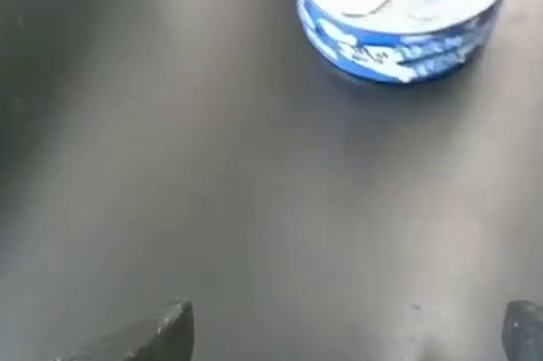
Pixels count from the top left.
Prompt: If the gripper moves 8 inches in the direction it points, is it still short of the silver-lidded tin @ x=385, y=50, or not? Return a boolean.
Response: false

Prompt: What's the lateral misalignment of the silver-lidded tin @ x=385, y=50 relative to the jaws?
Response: Maybe 1.8 centimetres to the right.

